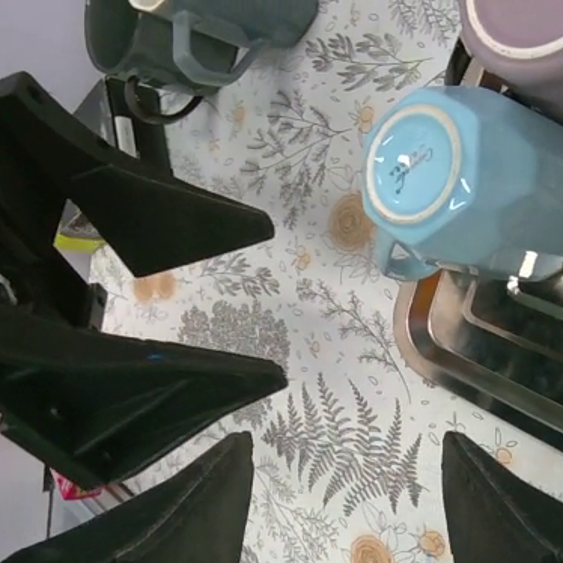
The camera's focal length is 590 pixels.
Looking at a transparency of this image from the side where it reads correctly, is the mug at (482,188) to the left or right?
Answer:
Right.
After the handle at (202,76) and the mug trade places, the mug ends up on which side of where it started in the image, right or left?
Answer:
Left.
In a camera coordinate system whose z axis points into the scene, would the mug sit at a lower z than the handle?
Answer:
Yes.
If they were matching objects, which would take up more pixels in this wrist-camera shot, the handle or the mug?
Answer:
The mug.
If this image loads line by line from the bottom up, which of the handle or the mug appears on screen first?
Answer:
The mug.
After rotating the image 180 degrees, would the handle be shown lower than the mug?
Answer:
Yes.
